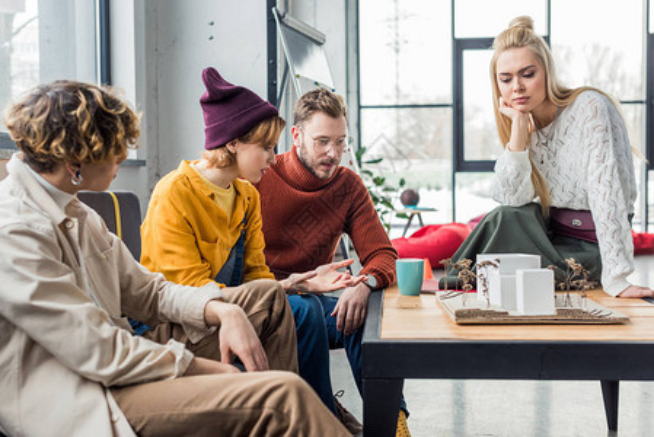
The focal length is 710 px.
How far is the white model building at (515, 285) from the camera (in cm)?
152.5
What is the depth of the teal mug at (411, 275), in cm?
181.4
